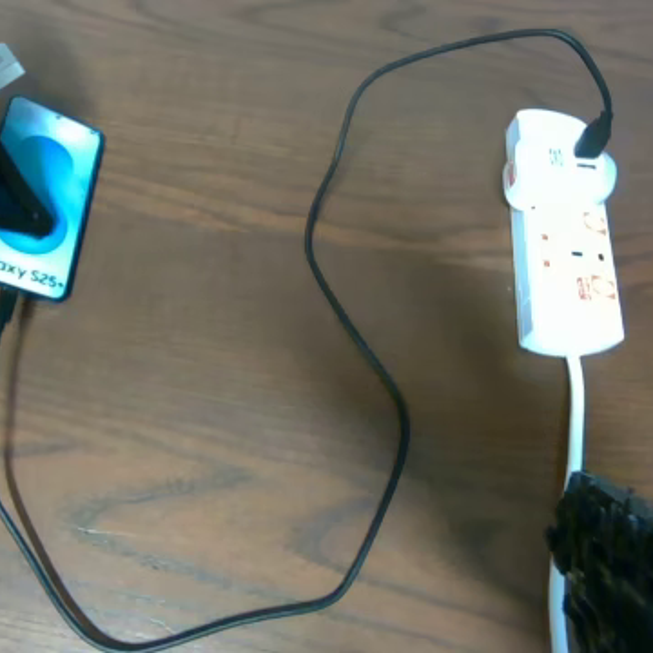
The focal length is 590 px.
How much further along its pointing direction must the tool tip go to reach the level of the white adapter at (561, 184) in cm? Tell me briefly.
Approximately 33.5 centimeters.
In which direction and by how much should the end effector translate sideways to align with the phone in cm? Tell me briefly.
Probably 14.8 centimeters to the left.
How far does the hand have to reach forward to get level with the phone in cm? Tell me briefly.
Roughly 38.5 centimeters.
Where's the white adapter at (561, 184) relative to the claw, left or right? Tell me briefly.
Right, that's it.
